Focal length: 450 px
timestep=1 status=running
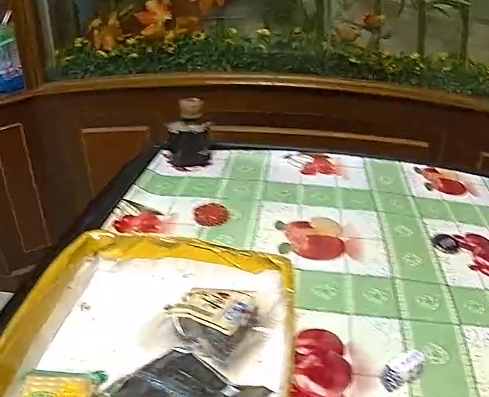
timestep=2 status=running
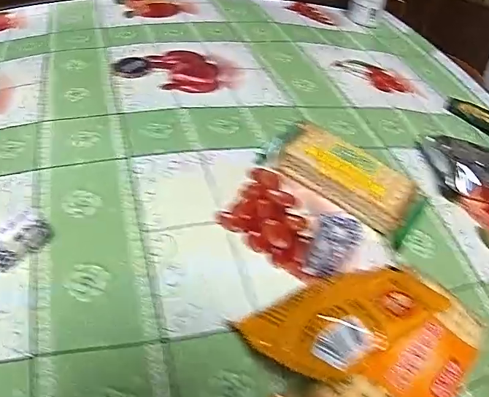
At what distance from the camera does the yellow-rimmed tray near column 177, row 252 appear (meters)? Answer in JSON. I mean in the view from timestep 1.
{"value_m": 0.392}
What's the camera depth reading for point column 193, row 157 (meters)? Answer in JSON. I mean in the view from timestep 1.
{"value_m": 0.646}
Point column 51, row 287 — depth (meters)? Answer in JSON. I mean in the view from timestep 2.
{"value_m": 0.205}
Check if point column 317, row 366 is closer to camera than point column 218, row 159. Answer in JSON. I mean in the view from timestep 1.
{"value": true}
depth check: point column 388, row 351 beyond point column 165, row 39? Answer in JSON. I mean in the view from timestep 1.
{"value": false}
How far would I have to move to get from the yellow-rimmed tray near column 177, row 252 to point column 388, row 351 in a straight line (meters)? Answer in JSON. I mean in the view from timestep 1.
{"value_m": 0.200}
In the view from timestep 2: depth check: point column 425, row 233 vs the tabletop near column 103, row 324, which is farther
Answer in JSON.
{"value": "point column 425, row 233"}
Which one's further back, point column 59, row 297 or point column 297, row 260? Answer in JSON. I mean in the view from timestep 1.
{"value": "point column 297, row 260"}
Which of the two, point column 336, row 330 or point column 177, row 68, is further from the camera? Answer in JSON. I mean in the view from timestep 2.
{"value": "point column 177, row 68"}
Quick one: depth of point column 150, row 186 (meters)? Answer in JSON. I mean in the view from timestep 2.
{"value_m": 0.271}
